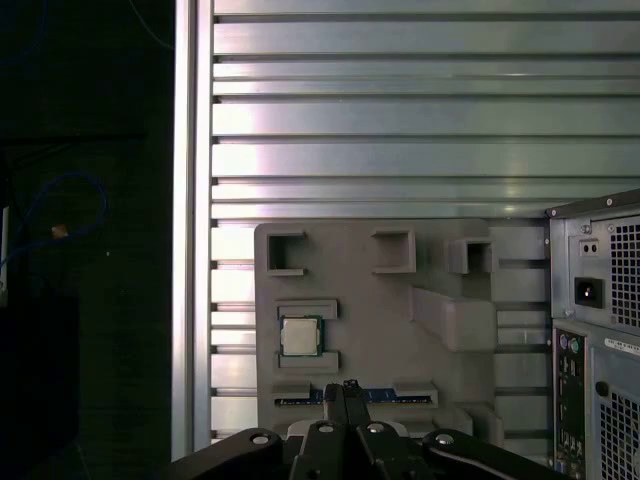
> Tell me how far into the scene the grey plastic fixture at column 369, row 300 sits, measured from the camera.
~366 millimetres
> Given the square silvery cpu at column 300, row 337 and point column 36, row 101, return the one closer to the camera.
the square silvery cpu at column 300, row 337
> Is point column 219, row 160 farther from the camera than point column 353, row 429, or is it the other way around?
point column 219, row 160
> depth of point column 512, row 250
~373 millimetres
